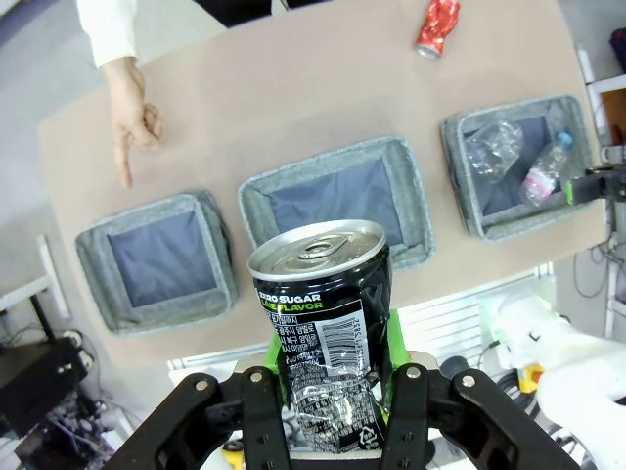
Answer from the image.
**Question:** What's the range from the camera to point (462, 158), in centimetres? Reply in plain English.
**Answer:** The distance between the lens and point (462, 158) is 52.5cm.

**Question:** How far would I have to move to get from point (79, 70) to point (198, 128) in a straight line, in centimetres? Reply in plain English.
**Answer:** Point (79, 70) and point (198, 128) sit about 140.9cm from each other.

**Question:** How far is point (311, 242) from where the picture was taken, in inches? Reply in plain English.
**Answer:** Point (311, 242) sits 5.0in from the camera.

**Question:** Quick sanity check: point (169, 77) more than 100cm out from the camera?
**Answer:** Nope.

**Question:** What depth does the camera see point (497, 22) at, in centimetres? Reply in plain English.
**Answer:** Point (497, 22) sits 54.3cm from the camera.

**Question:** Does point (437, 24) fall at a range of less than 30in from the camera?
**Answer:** Yep.

